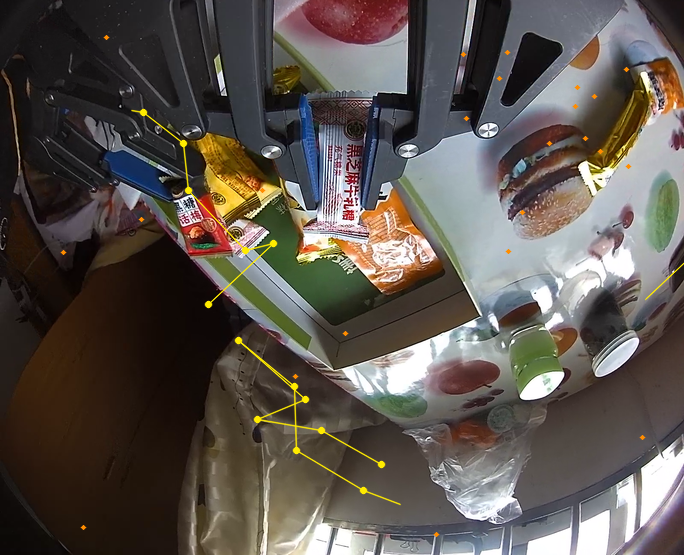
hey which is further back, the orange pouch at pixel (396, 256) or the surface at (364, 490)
the surface at (364, 490)
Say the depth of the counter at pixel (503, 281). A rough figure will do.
20cm
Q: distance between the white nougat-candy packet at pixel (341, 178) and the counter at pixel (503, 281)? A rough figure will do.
17cm
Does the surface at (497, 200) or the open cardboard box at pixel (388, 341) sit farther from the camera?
the open cardboard box at pixel (388, 341)
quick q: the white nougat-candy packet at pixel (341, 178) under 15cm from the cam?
yes
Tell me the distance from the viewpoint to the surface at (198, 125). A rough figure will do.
6cm
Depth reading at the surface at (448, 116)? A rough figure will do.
6cm
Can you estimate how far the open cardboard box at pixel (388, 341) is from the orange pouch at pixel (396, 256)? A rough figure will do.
8cm
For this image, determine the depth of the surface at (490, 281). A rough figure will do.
20cm
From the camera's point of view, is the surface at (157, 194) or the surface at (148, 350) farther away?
the surface at (148, 350)
